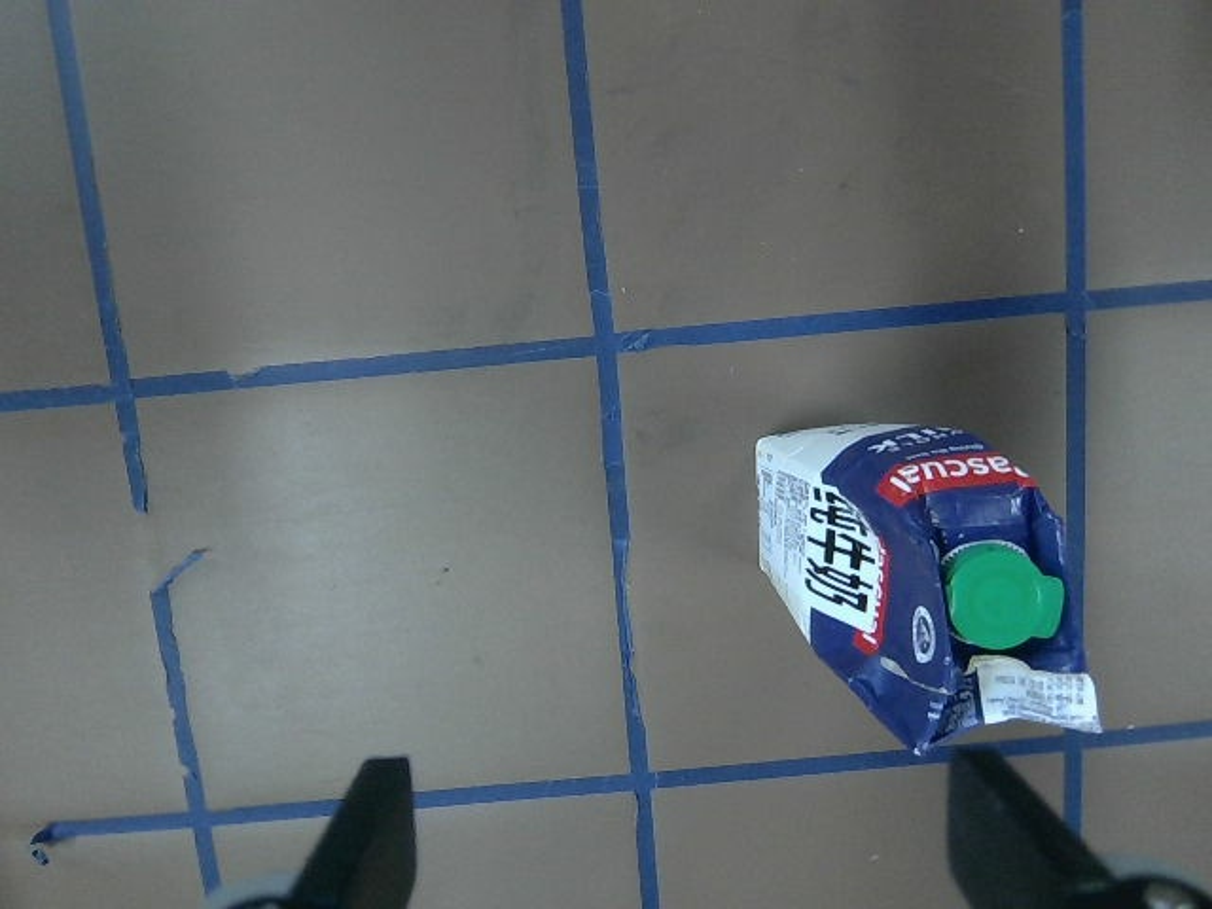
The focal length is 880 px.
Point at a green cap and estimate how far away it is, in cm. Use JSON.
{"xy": [1004, 601], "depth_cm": 26.7}
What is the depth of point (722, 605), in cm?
46.6
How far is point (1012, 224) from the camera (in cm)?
43.4
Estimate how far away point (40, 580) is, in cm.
46.0
